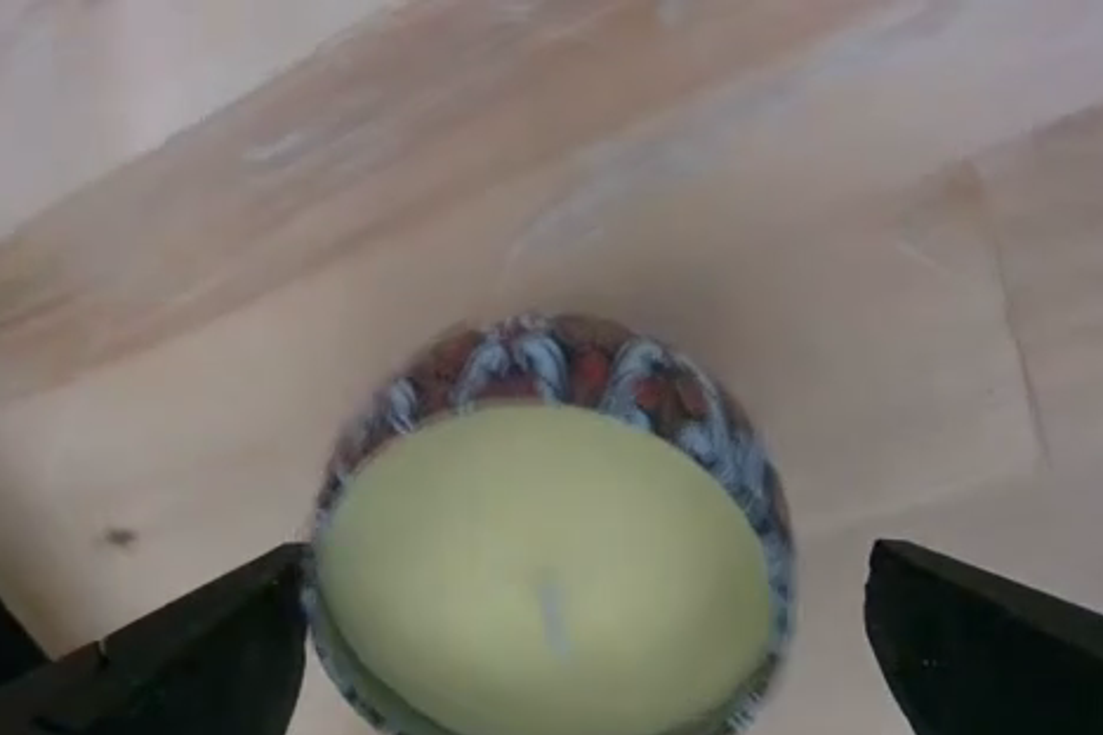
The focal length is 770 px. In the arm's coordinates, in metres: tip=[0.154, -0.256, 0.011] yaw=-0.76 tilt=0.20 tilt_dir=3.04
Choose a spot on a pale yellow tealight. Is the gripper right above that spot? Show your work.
Pale yellow tealight: at (547, 580)
Spot straight below the gripper: (580, 565)
Error right in the picture ~ -0.003 m
Error up in the picture ~ 0.007 m
Picture right, in the arm's axes = (cos(yaw), sin(yaw)) = (cos(-0.76), sin(-0.76)) = (0.725, -0.689)
Picture up, in the arm's axes = (-sin(yaw), cos(yaw)) = (0.689, 0.725)
Move = error right * picture right + error up * picture up = -0.003 * (0.725, -0.689) + 0.007 * (0.689, 0.725) = (0.003, 0.007) m
New position = tip + move = (0.154, -0.256) + (0.003, 0.007) = (0.157, -0.249) m
Length of the move = sqrt(0.003**2 + 0.007**2) = 0.008 m
Lined up (within 0.02 m)? 0.008 < 0.02, so yes
